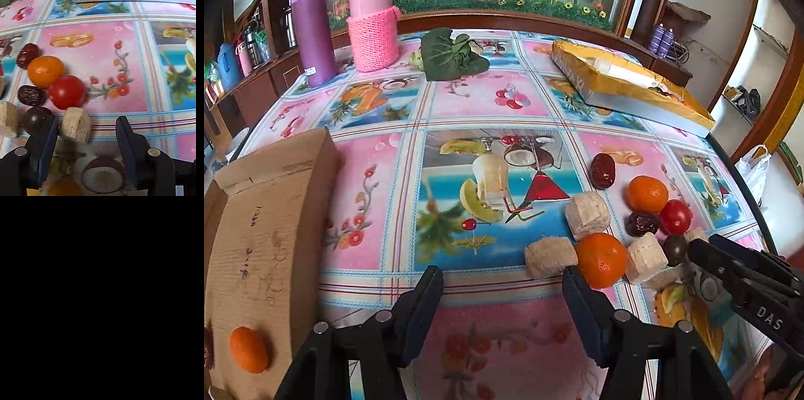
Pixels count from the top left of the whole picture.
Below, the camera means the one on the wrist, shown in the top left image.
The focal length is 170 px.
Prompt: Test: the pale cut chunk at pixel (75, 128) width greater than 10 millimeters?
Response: yes

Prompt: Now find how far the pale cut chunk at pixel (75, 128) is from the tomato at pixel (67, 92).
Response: 30 millimeters

